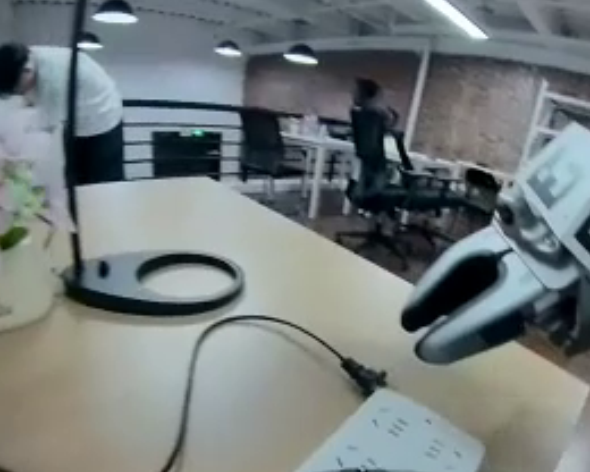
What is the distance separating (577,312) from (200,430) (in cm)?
28.0

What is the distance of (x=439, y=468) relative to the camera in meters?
0.169

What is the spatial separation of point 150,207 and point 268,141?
231.3cm

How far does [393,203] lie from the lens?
2360 mm

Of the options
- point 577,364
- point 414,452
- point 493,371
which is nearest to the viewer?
point 414,452

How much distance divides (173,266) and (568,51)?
468.7cm

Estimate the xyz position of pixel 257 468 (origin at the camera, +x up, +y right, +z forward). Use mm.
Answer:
(-151, -29, 195)

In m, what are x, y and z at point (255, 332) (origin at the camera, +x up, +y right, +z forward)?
(-0.097, -0.042, 0.340)

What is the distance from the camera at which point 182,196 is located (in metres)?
0.802

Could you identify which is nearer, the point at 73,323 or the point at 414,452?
the point at 414,452

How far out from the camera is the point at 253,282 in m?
0.444

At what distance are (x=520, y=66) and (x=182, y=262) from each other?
183.51 inches

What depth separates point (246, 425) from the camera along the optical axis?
230mm

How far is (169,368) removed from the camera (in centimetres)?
27.8

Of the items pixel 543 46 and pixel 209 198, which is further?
pixel 543 46

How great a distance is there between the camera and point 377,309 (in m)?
0.410

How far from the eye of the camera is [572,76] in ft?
10.098

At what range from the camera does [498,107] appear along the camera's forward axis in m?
3.758

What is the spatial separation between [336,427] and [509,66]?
480.0 centimetres

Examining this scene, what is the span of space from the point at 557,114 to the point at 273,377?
4.471 m

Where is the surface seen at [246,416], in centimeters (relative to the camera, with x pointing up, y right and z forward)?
(-13.5, -4.0, 23.8)

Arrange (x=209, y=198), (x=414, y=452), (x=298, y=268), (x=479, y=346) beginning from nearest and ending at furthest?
(x=414, y=452) → (x=479, y=346) → (x=298, y=268) → (x=209, y=198)

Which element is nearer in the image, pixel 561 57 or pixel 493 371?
pixel 493 371
